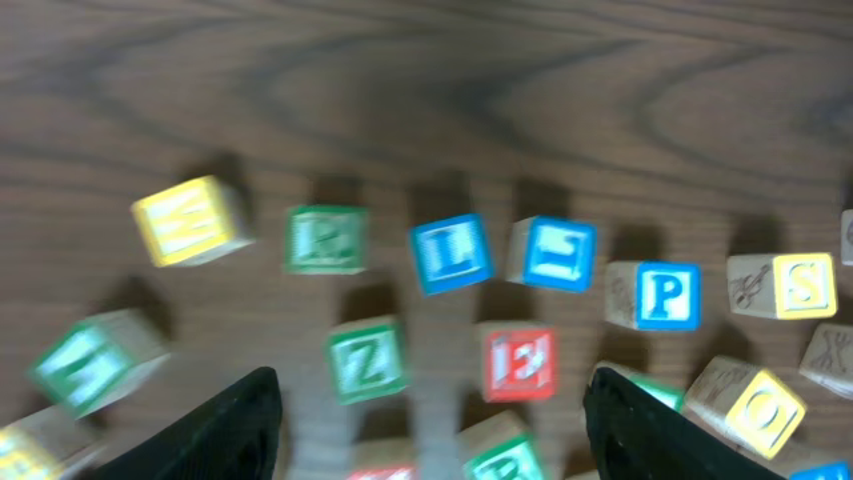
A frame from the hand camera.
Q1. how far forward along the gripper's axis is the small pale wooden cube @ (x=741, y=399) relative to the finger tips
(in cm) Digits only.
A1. 7.5

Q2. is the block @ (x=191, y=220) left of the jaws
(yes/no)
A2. Yes.

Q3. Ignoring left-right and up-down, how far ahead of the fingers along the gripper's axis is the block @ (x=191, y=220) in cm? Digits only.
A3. 9.7

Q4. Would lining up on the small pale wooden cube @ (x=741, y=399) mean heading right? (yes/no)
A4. Yes.

